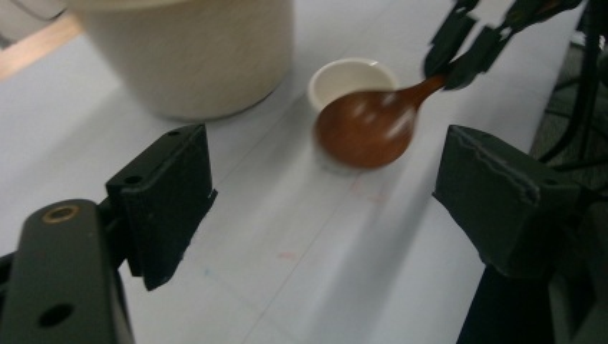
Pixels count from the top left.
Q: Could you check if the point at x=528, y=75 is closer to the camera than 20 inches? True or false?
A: true
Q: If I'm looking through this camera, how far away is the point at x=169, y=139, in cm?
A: about 9.0 centimeters
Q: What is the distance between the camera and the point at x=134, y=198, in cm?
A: about 6.8 centimeters
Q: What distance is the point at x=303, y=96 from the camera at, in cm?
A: about 31.0 centimeters
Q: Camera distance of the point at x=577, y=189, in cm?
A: about 6.6 centimeters
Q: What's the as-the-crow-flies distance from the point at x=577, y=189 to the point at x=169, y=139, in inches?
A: about 4.0 inches
